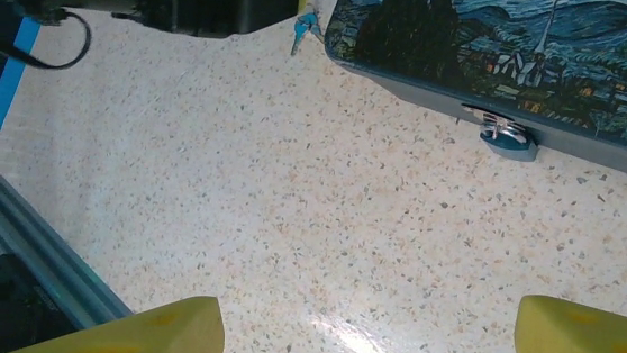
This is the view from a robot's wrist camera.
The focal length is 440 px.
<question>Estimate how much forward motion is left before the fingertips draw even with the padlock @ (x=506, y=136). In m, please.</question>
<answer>0.121 m</answer>
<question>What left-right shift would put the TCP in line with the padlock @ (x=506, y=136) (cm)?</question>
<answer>right 6.6 cm</answer>
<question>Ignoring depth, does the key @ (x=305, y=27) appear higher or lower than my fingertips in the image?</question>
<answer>higher</answer>
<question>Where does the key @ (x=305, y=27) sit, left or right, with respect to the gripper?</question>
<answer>left</answer>
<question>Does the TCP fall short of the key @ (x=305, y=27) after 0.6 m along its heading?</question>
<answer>no</answer>
